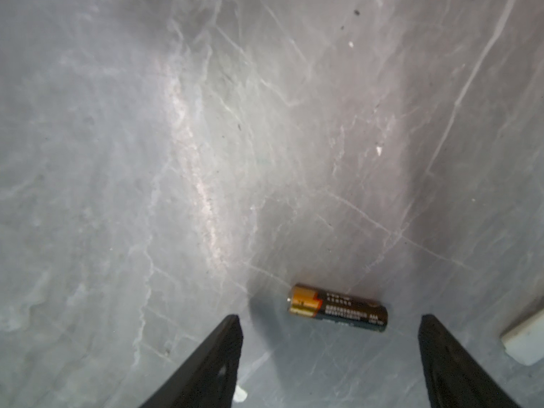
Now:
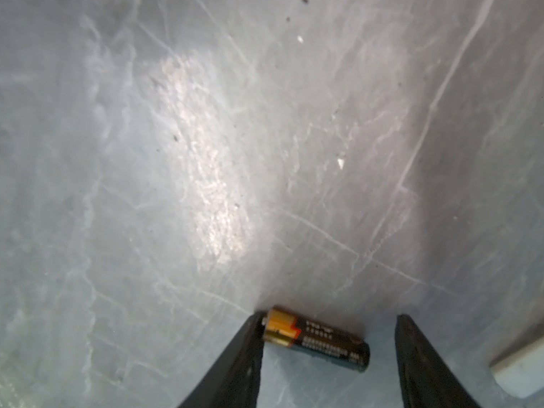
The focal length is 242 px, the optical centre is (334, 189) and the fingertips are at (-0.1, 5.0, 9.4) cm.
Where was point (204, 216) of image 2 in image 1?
[258, 196]
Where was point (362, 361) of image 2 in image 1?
[381, 320]
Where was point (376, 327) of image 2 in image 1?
[402, 300]
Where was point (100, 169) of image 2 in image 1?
[170, 153]
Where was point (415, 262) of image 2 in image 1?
[438, 240]
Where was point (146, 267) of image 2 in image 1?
[202, 243]
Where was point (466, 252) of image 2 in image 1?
[482, 231]
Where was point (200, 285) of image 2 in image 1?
[249, 261]
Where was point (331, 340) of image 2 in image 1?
[351, 306]
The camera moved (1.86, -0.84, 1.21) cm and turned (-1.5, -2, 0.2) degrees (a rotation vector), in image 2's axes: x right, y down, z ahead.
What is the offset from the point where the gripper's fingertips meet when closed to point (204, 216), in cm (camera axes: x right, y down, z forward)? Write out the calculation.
Match in image 1: (258, 196)
Lens distortion: small
Without the rotation = (258, 196) rotated by (1.5, 2, -0.2) degrees = (267, 190)
Disparity in x = 267 - 204 = 63 px
Pixels from centre = 267 - 334 = -67 px
Depth = (focal length * move right - pixels from centre * move ahead) / disparity = (242 * 1.86 - (-67) * 1.21) / 63 = (450.12 - (-81.07)) / 63 = 531.19 / 63 = 8.4 cm
Right of the camera = (x - centre x) * depth / focal length = (204 - 334) * 8.4 / 242 = -4.5 cm
Down from the camera = (y - centre y) * depth / focal length = (216 - 189) * 8.4 / 242 = 0.9 cm
From the fingertips = (right, down, depth) - fingertips = (-4.5, 0.9, 8.4) - (-0.1, 5.0, 9.4) = (-4.4, -4.1, -1.0) cm
If I closed now, would that point be between the fingertips? no
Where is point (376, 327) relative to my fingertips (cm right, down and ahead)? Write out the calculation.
Match in image 1: (402, 300)
Lens distortion: small
Without the rotation = (402, 300) rotated by (1.5, 2, -0.2) degrees = (411, 293)
Disparity in x = 411 - 376 = 35 px
Pixels from centre = 411 - 334 = 77 px
Depth = (focal length * move right - pixels from centre * move ahead) / disparity = (242 * 1.86 - 77 * 1.21) / 35 = (450.12 - 93.17) / 35 = 356.95 / 35 = 10.2 cm
Right of the camera ~ 1.8 cm
Down from the camera ~ 5.5 cm
From the fingertips = (right, down, depth) - fingertips = (1.8, 5.5, 10.2) - (-0.1, 5.0, 9.4) = (1.9, 0.5, 0.8) cm
If I closed now, would that point be between the fingertips? yes
